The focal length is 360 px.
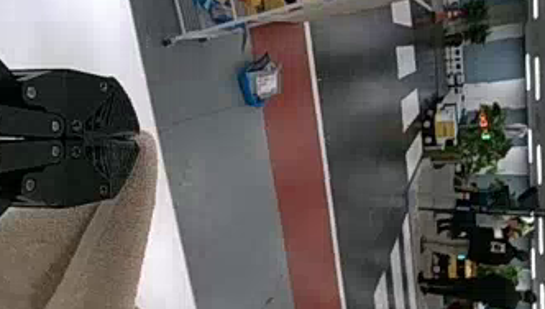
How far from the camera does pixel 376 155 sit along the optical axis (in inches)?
181.86

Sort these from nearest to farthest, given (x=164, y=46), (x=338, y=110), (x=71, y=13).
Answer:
(x=71, y=13) < (x=164, y=46) < (x=338, y=110)

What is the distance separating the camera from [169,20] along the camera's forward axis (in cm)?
157.0

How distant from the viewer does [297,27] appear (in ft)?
9.018

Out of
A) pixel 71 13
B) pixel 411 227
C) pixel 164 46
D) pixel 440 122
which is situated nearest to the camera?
pixel 71 13

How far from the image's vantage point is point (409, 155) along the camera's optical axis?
6.471 m

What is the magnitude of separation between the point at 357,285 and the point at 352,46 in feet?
8.313

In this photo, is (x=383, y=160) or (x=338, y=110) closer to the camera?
(x=338, y=110)

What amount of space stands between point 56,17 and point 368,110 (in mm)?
4253

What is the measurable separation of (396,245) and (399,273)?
0.422 metres

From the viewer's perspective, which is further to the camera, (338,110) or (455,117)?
(455,117)

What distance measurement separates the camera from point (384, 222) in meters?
4.784

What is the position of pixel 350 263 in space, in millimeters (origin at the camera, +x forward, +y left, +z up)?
(3602, -768, -1078)

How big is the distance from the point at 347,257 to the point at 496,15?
9847 mm

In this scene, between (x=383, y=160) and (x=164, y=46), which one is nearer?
(x=164, y=46)

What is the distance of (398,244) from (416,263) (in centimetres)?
141.2

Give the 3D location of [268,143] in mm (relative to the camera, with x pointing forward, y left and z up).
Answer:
(2307, 29, 71)

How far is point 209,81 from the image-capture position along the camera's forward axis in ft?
5.918

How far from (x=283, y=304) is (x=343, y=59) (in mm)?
2418

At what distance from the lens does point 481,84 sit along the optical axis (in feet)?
31.625

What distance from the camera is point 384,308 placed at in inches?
182.88

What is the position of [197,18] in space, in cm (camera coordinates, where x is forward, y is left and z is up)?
(165.6, 35.8, 64.8)

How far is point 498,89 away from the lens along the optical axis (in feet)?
30.836
